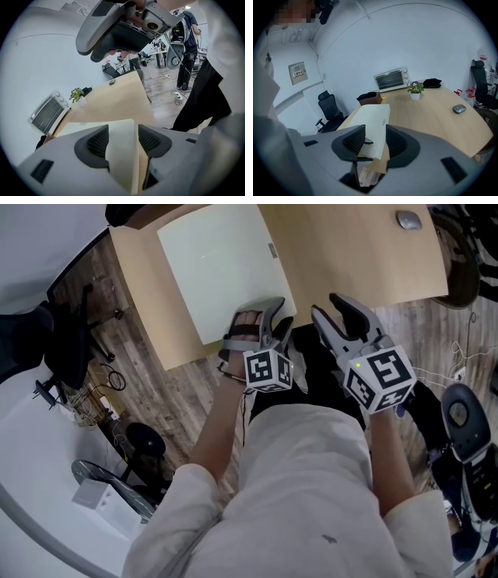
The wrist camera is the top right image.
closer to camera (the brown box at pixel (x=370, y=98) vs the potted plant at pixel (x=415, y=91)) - The potted plant.
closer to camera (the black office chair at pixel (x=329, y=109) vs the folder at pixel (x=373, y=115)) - The folder.
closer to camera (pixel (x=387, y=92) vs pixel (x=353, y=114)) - Pixel (x=353, y=114).
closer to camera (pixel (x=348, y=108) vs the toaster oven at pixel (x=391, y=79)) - The toaster oven at pixel (x=391, y=79).
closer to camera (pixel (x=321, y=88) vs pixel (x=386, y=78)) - Pixel (x=386, y=78).
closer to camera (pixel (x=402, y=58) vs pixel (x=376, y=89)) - Pixel (x=402, y=58).
